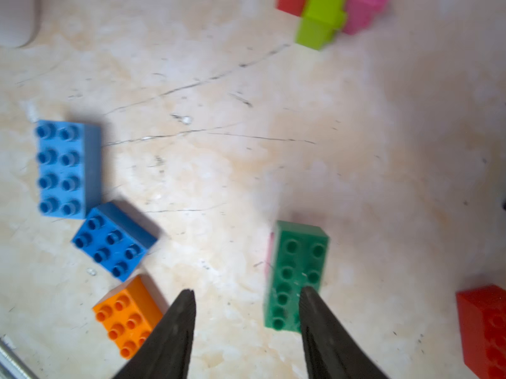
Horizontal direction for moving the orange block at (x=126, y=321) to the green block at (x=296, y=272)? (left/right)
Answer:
right
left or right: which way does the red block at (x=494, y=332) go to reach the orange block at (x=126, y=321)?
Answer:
left
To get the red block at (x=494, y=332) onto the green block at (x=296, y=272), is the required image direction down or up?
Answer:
up
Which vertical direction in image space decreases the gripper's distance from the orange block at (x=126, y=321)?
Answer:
down
